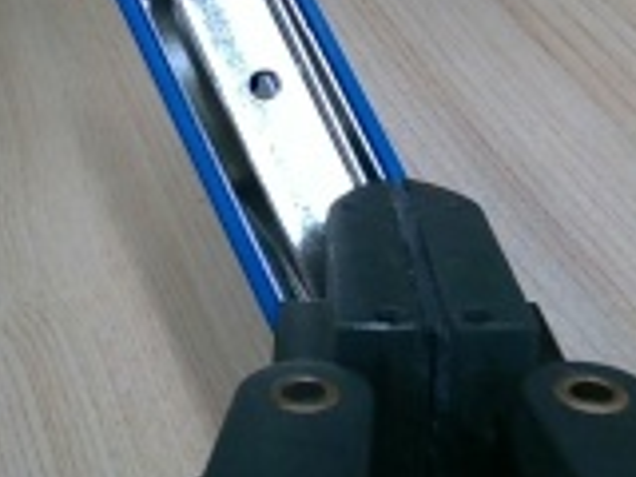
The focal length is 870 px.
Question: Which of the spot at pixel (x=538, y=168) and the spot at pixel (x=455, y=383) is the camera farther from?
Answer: The spot at pixel (x=538, y=168).

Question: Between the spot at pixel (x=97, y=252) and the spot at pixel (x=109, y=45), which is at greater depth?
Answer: The spot at pixel (x=109, y=45).

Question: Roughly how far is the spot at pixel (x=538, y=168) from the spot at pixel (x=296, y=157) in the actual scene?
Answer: Approximately 3.1 in.

